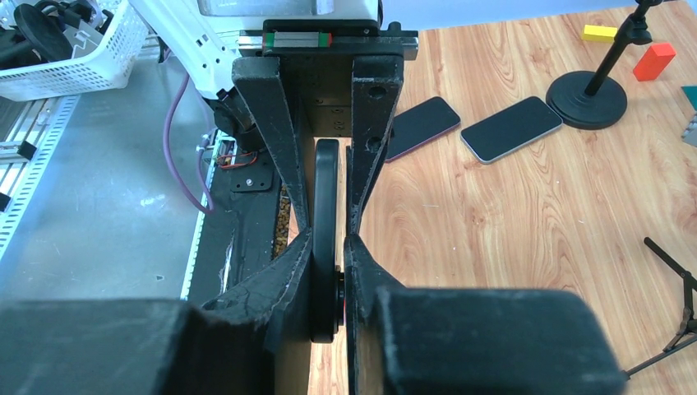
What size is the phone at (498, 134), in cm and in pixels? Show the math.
True span ≈ 14.8 cm
Opposite edges: (470, 149), (551, 109)
Span in the image = √((551 - 470)² + (149 - 109)²) = 90 px
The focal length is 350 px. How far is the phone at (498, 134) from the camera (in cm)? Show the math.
Distance from the camera = focal length × true span / span in the image = 350 × 14.8 / 90 = 57.6 cm
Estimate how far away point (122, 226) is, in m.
0.574
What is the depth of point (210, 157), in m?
0.615
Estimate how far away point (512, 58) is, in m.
0.630
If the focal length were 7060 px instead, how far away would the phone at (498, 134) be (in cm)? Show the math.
Distance from the camera = focal length × true span / span in the image = 7060 × 14.8 / 90 = 1161.0 cm
